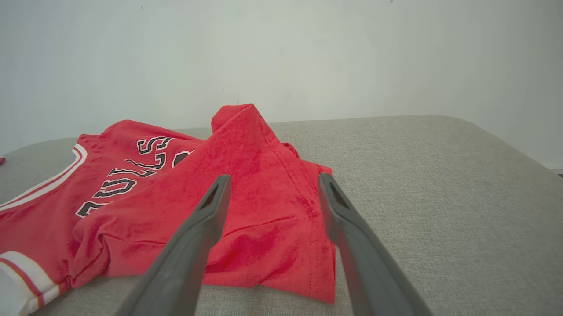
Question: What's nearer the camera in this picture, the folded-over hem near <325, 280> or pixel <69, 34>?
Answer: The folded-over hem near <325, 280>.

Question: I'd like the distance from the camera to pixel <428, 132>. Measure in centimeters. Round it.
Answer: Around 35 cm.

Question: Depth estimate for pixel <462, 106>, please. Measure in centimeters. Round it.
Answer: Around 56 cm.

